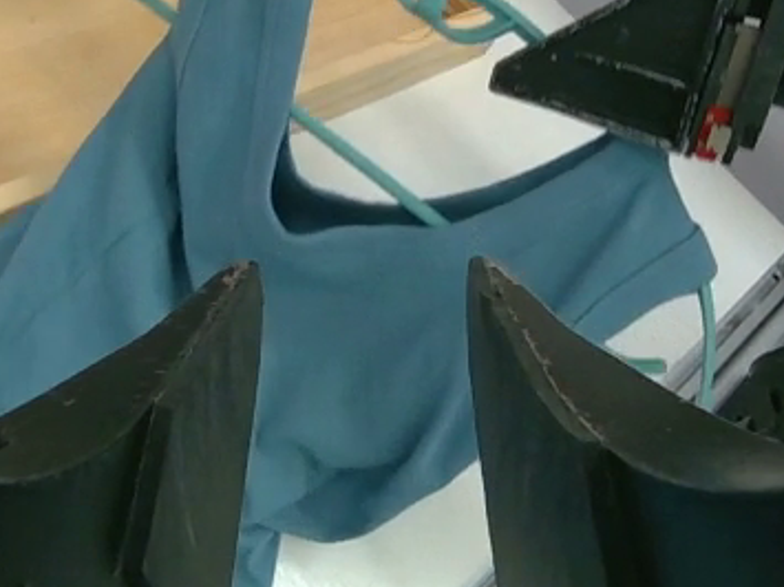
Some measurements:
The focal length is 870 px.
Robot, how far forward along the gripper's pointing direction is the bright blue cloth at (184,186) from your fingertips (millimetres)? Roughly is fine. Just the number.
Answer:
165
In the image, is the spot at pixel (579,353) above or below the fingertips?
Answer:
below
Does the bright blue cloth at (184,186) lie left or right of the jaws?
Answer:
left
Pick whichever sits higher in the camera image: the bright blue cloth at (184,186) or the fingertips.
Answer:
the bright blue cloth at (184,186)
